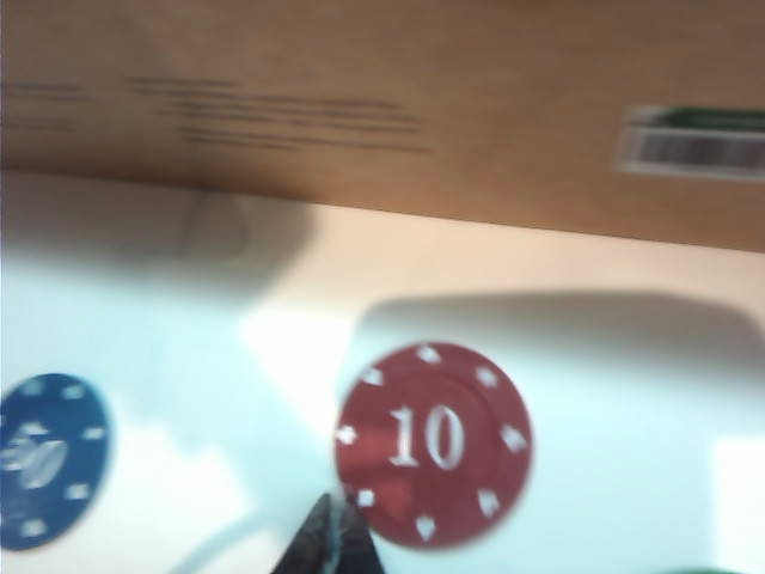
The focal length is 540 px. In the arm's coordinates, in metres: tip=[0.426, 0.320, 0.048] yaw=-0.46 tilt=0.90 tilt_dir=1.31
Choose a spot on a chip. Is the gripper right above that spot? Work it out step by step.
Chip: pixel (434, 429)
Going straight down, the gripper lands at: (357, 494)
Error right in the picture ≈ 0.015 m
Error up in the picture ≈ 0.012 m
Picture right, in the arm's axes = (cos(yaw), sin(yaw)) = (cos(-0.46), sin(-0.46)) = (0.896, -0.444)
Picture up, in the arm's axes = (-sin(yaw), cos(yaw)) = (0.444, 0.896)
Move = error right × picture right + error up × picture up = 0.015 × (0.896, -0.444) + 0.012 × (0.444, 0.896) = (0.019, 0.004) m
New position = tip + move = (0.426, 0.320) + (0.019, 0.004) = (0.445, 0.324) m
Distance to move = √(0.019² + 0.004²) = 0.019 m
Lined up (within 0.02 m)? 0.019 < 0.02, so yes
